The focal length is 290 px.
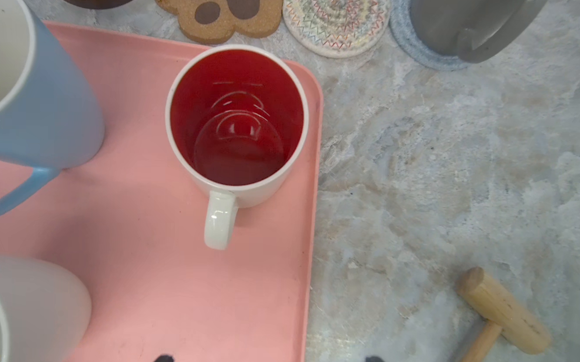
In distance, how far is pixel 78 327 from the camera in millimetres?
185

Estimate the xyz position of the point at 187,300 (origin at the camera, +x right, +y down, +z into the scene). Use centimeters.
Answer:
(-8.3, 9.0, 22.5)

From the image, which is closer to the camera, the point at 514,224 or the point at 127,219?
the point at 127,219

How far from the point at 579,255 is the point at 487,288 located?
125mm

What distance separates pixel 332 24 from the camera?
0.296 meters

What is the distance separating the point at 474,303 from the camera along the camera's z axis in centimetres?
24.7

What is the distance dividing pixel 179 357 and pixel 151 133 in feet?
0.570

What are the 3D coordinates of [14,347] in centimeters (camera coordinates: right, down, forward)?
(-12.7, 7.2, 12.1)

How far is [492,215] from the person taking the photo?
28.5 centimetres

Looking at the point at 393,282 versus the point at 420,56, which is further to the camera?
the point at 420,56

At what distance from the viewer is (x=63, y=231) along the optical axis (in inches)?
8.74

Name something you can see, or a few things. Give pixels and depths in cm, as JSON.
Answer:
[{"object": "small wooden mallet", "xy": [496, 320], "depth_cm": 24.5}, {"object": "red-inside cup", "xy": [236, 126], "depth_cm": 24.2}]

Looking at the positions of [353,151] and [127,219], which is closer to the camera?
[127,219]

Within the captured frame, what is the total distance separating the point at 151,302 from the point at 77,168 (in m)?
0.120

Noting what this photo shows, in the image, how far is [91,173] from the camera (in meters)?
0.235

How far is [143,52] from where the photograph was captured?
0.869 feet

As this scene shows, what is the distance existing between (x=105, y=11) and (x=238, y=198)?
0.229 m

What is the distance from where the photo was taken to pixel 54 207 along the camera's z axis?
225 mm
